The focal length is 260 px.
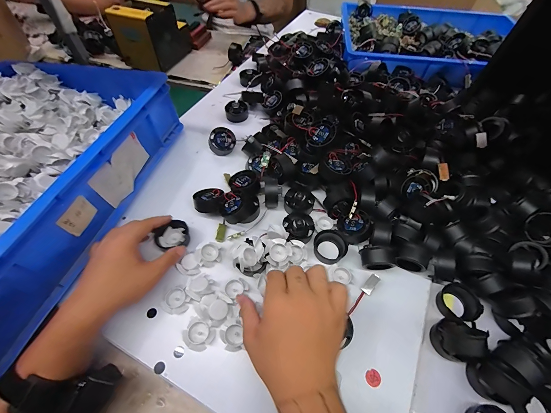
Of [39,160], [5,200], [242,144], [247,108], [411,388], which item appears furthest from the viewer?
[247,108]

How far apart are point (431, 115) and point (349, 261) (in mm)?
336

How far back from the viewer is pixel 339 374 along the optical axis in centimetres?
33.1

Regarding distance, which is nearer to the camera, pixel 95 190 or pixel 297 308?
pixel 297 308

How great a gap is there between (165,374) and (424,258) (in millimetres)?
390

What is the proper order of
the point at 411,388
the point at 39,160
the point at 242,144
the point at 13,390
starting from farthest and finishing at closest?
the point at 242,144
the point at 39,160
the point at 411,388
the point at 13,390

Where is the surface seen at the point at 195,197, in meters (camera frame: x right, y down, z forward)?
(-0.136, -0.015, 0.437)

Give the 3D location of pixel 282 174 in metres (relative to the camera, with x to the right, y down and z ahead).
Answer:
(0.013, -0.058, 0.461)

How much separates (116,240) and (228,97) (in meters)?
0.463

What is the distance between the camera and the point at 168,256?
0.376 metres

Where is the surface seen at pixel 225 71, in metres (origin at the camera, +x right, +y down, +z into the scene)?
(-0.153, -0.412, 0.786)

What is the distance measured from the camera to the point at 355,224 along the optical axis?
0.423 m

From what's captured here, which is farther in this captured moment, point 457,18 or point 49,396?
point 457,18

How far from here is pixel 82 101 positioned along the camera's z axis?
0.519m

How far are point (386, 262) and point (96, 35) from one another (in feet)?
3.428

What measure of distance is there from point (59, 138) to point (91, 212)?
15.7 cm

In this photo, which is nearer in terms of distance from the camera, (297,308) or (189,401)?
(297,308)

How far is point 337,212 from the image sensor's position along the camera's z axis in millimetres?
451

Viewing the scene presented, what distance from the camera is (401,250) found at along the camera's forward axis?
0.386 meters

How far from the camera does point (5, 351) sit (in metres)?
0.318

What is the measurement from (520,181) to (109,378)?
0.697m

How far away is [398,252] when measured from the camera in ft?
1.269

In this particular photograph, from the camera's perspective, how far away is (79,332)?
0.283 meters
